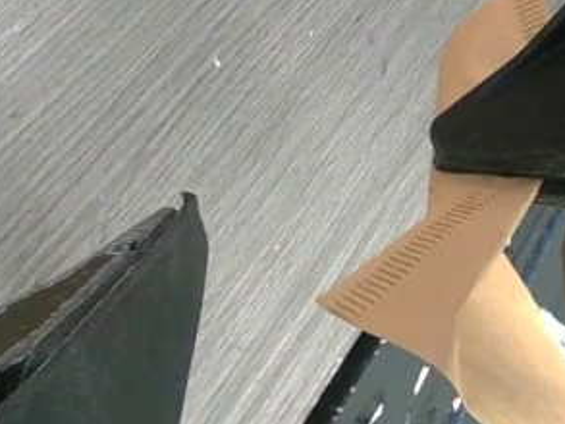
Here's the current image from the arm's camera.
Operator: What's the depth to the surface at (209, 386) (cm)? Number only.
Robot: 32.9
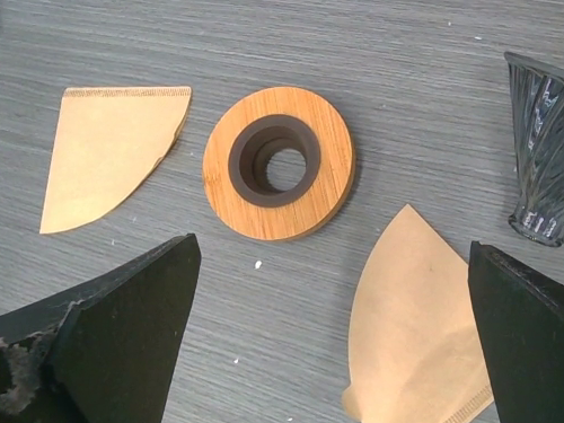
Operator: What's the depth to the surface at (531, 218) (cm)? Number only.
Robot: 24.6
